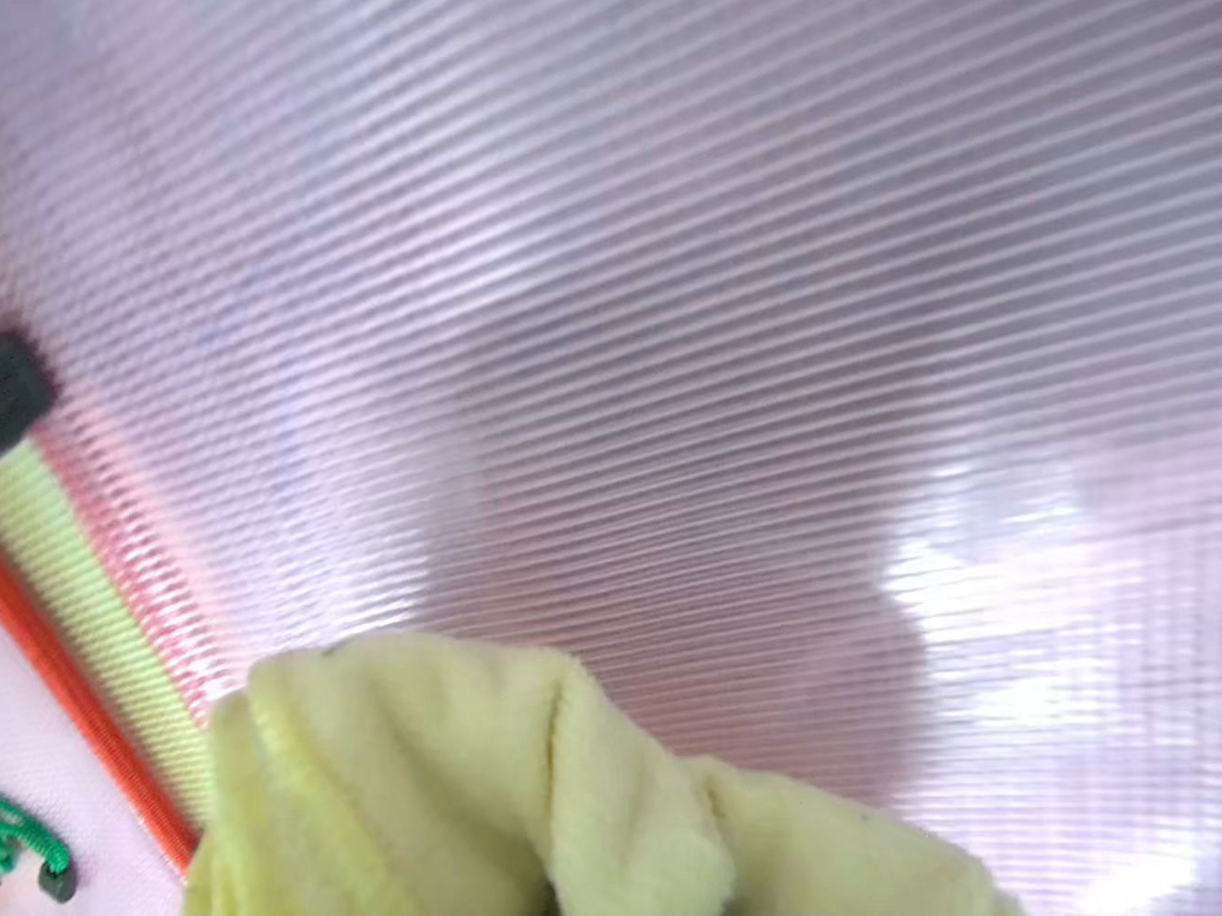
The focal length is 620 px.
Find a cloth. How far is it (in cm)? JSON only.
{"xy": [415, 861], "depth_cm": 8.0}
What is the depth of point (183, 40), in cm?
9.9
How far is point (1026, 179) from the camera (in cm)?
8.1
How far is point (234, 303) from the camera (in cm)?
11.6
